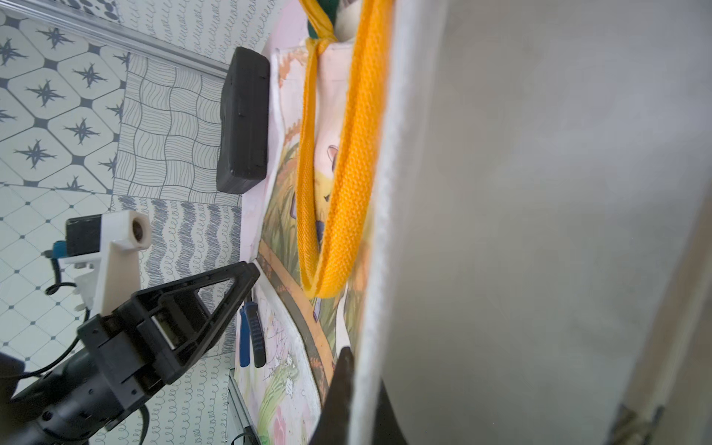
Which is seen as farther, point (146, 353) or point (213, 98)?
point (213, 98)

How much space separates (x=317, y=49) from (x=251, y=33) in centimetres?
47.8

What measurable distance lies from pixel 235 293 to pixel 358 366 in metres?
0.160

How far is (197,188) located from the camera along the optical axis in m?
0.623

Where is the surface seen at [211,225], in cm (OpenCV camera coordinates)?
(-36.0, 1.9, 63.3)

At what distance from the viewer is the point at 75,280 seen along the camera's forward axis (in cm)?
20.1

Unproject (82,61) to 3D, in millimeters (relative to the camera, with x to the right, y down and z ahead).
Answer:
(-569, -307, 523)

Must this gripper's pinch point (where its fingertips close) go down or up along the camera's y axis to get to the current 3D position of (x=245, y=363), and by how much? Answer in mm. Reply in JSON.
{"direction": "down", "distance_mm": 214}

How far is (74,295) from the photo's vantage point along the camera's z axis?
19.22 inches

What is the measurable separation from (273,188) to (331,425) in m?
0.263

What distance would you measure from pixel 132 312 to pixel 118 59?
0.655m

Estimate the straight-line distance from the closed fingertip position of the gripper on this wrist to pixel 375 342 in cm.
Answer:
5.5

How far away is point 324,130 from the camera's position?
8.07 inches

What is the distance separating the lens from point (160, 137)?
588 mm

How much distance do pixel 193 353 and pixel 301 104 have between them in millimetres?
220

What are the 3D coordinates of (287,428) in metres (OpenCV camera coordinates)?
(-0.085, 0.255, 0.322)

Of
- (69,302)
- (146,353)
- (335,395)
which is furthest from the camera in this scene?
(69,302)

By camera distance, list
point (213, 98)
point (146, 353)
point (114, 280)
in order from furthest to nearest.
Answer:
point (213, 98) > point (114, 280) > point (146, 353)

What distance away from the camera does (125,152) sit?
0.550 metres

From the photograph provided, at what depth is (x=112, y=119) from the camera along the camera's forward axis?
541 millimetres

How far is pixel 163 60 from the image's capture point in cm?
60.2

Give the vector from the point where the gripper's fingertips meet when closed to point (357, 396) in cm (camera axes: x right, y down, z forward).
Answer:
(0.1, -0.1, -2.2)

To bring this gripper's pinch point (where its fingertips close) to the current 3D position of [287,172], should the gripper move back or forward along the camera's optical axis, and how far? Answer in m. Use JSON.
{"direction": "forward", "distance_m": 0.170}

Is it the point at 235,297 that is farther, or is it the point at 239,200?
the point at 239,200

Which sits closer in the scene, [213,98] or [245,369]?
[245,369]

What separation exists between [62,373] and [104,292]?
0.056 m

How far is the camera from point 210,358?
61.4 cm
